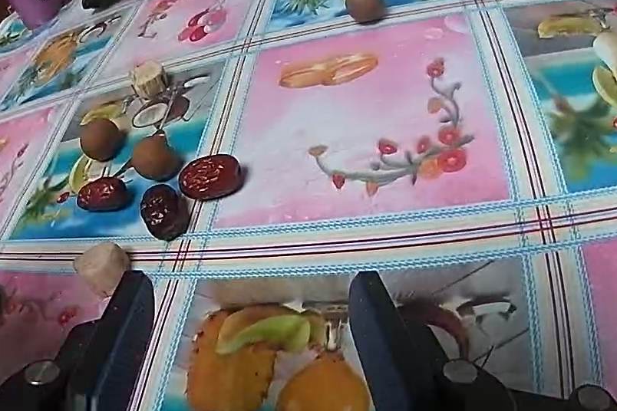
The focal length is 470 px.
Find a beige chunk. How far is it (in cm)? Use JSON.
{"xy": [104, 261], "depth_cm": 19.2}
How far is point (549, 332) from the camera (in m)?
0.12
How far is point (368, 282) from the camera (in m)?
0.12
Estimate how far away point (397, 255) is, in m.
0.16
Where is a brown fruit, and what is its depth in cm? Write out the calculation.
Location: (156, 160)
Edges: (141, 140), (167, 179)
Size in pixels = √((167 - 141)² + (179 - 140)²) = 47 px
Physical size ≈ 2.3 cm
Depth = focal length · physical size / size in pixels = 470 · 2.3 / 47 = 23.0 cm
